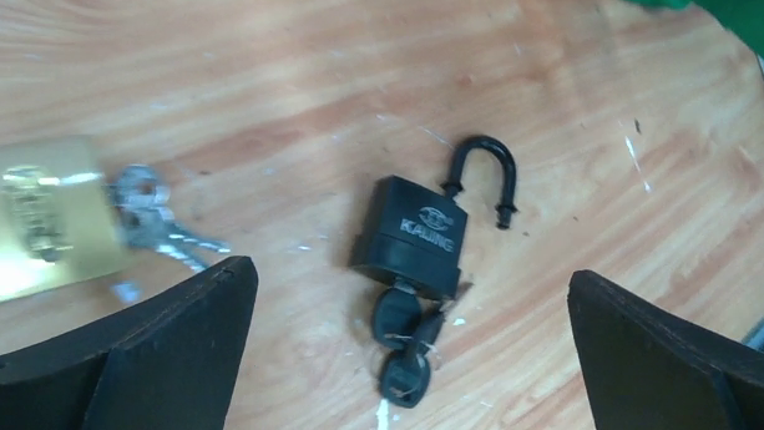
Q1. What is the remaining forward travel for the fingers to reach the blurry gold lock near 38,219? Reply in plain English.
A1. About 4 cm along the axis.

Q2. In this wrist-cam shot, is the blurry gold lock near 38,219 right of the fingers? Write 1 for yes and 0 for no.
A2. 0

